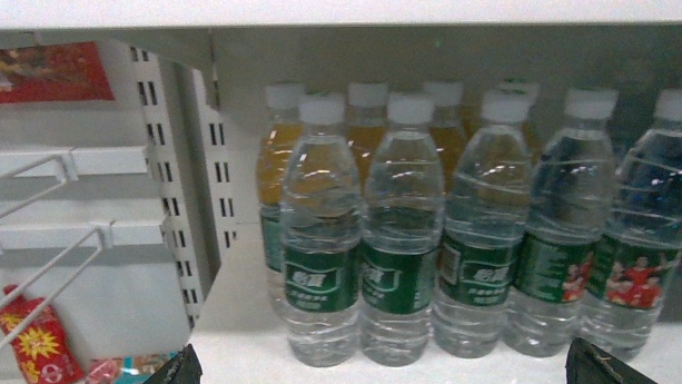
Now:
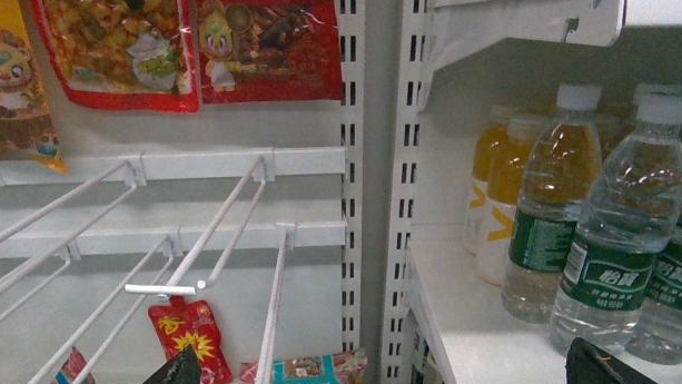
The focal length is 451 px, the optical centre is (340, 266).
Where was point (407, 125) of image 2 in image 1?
[211, 124]
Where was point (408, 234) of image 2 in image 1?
[235, 233]
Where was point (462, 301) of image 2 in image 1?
[241, 300]
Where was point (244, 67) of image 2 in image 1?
[10, 67]
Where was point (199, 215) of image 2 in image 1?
[14, 214]
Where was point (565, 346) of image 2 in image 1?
[295, 347]
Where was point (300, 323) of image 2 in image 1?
[146, 321]
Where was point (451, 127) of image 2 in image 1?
[255, 127]
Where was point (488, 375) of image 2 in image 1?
[208, 374]
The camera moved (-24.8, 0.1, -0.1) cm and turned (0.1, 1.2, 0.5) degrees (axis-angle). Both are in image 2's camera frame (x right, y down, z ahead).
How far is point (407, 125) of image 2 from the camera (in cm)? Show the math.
Match in image 1: (211, 124)
Lens distortion: small
With the camera's turn undone = (211, 124) rotated by (-0.1, -1.2, -0.5) degrees = (200, 125)
Disparity in x = 200 - 407 = -207 px
Pixels from centre = 200 - 340 = -140 px
Depth = (focal length * move right - pixels from centre * move ahead) / disparity = (451 * (-24.8) - (-140) * (-0.1)) / (-207) = (-11184.8 - 14) / (-207) = -11198.8 / (-207) = 54.1 cm
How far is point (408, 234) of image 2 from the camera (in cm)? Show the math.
Match in image 1: (235, 233)
Lens distortion: small
With the camera's turn undone = (235, 233) rotated by (-0.1, -1.2, -0.5) degrees = (225, 235)
Disparity in x = 225 - 408 = -183 px
Pixels from centre = 225 - 340 = -115 px
Depth = (focal length * move right - pixels from centre * move ahead) / disparity = (451 * (-24.8) - (-115) * (-0.1)) / (-183) = (-11184.8 - 11.5) / (-183) = -11196.3 / (-183) = 61.2 cm
